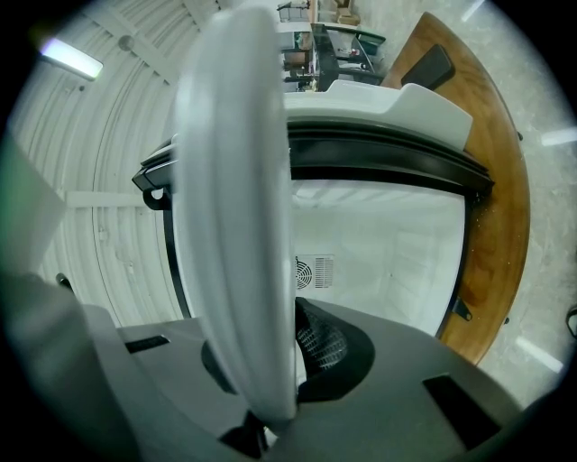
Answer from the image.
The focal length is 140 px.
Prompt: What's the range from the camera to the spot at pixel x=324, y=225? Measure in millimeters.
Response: 335 millimeters or so.

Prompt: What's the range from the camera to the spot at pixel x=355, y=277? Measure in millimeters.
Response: 343 millimeters or so.

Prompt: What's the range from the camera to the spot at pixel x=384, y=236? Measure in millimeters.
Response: 322 millimeters or so.

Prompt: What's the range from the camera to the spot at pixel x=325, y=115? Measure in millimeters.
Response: 90 millimeters or so.

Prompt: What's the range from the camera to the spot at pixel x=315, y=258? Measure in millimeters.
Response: 345 millimeters or so.

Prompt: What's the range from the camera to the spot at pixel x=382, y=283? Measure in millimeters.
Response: 328 millimeters or so.

